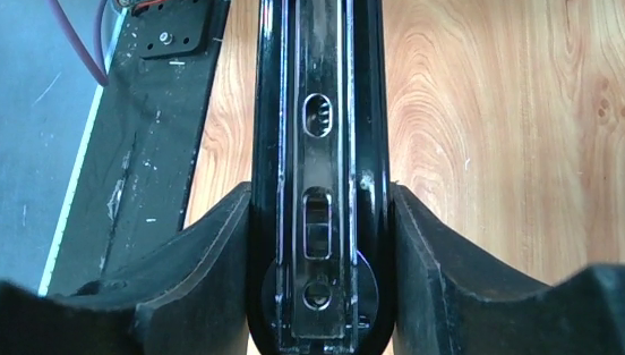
**In terms of distance to the camera, which is greater: the point at (255, 28) or the point at (601, 154)?**
the point at (255, 28)

**In terms of distance to the camera, which is greater: the point at (308, 269) or the point at (250, 72)?**
the point at (250, 72)

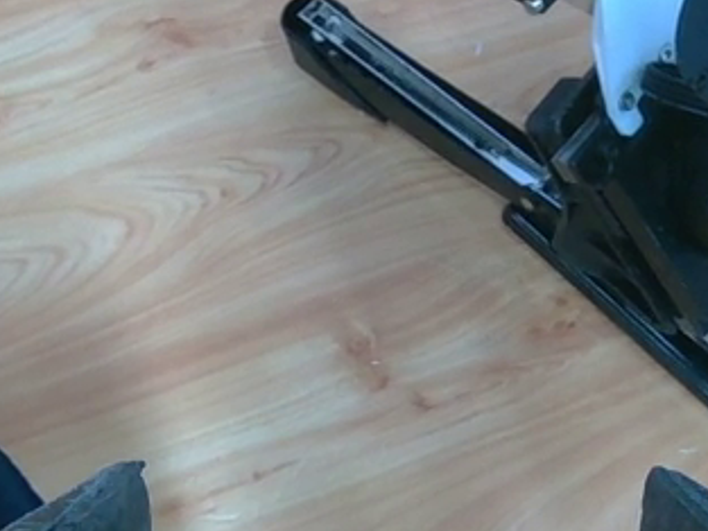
**In terms of distance to the camera, which is greater: the point at (37, 249) or the point at (697, 218)?**
the point at (37, 249)

**In terms of distance to the camera, which is greater: the point at (150, 25) or the point at (360, 505)?**
the point at (150, 25)

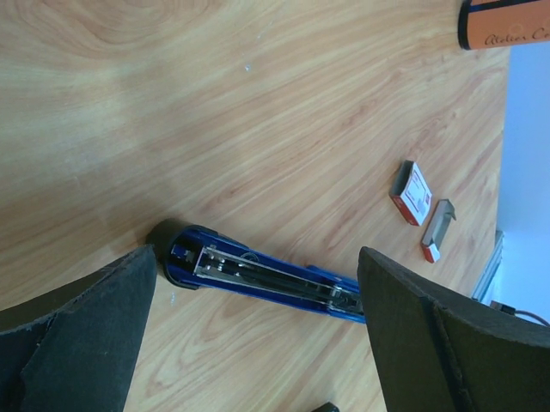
**In terms of distance to the camera, which is greater: the point at (438, 21) or the point at (241, 111)?**
the point at (438, 21)

**In terms of distance to the camera, which is greater: the point at (271, 368) or the point at (89, 157)?**
the point at (271, 368)

